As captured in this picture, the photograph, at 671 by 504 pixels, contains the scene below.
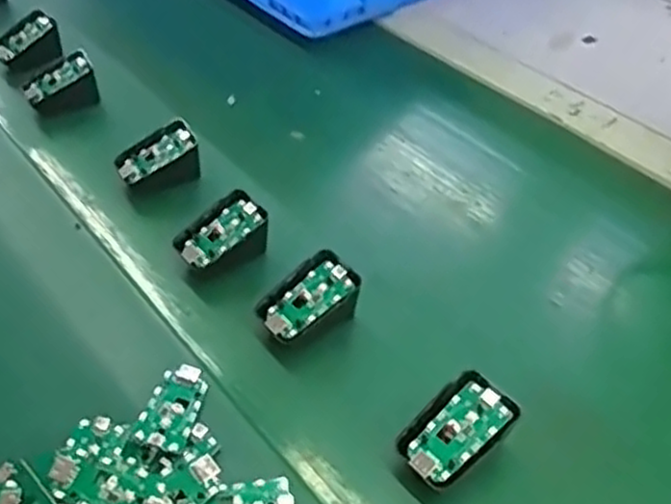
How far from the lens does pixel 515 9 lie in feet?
2.747

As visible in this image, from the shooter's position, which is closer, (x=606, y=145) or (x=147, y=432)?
(x=147, y=432)

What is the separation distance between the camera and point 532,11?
2.761ft

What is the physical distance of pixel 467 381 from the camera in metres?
0.443

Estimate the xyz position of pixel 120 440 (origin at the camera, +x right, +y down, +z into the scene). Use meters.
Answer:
(-0.126, 0.111, 0.421)

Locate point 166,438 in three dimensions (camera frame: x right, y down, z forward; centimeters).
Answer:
(-10.0, 11.0, 42.6)

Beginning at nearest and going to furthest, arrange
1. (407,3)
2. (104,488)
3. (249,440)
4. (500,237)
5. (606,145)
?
1. (104,488)
2. (249,440)
3. (500,237)
4. (606,145)
5. (407,3)

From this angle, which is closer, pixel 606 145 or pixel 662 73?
pixel 606 145

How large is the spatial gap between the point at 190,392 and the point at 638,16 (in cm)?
67.1

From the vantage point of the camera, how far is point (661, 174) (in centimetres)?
63.0

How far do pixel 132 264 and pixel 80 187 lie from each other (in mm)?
117

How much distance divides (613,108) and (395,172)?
0.736 feet

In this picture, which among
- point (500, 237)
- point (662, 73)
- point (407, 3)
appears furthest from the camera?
point (407, 3)

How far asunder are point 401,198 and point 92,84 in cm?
31.9

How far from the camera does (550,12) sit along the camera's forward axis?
0.843m

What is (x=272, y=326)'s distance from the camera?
489 mm

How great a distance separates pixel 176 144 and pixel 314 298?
20.3cm

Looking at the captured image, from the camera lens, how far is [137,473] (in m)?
0.405

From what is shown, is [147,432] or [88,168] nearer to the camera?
[147,432]

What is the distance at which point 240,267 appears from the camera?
1.810ft

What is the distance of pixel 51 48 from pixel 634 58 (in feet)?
1.970

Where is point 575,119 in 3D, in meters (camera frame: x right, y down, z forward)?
(0.217, -0.119, 0.686)

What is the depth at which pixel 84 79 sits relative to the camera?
27.16 inches
